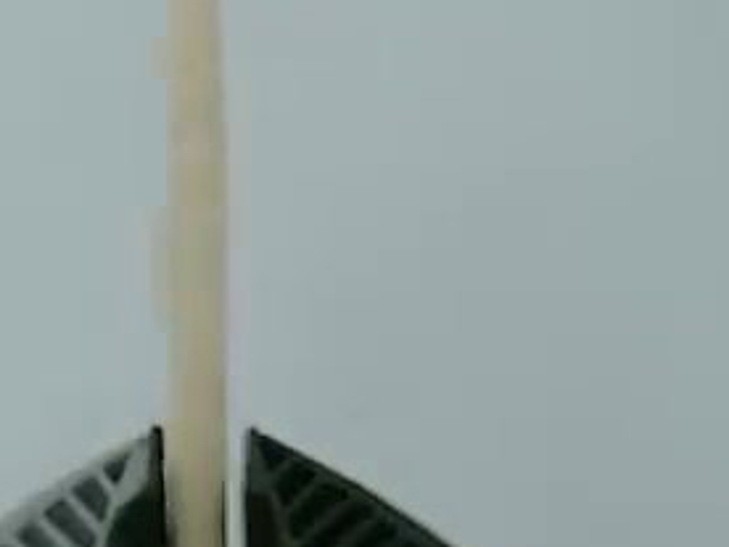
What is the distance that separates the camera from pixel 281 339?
33.5 cm

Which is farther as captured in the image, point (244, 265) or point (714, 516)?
point (714, 516)

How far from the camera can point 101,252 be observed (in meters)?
0.308

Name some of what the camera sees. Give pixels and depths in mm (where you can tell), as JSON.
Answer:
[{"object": "single wooden chopstick", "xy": [196, 273]}, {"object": "pale wall", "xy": [714, 144], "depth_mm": 380}]

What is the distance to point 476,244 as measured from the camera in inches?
13.89

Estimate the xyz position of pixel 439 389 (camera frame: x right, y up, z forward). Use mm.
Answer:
(22, -35, 360)

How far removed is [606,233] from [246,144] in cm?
12.0

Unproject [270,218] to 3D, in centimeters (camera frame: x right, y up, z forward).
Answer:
(-2.6, 1.5, 32.5)

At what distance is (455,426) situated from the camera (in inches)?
14.43

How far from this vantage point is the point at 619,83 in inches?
14.18

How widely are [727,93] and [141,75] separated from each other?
18.6cm

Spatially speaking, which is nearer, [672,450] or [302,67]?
[302,67]

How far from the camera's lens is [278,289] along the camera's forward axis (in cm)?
33.1

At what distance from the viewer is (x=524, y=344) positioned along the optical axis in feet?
1.209

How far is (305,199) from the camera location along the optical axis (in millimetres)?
328

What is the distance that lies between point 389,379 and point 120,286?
0.087 metres

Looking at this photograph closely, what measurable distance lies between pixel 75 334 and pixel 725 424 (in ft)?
0.735
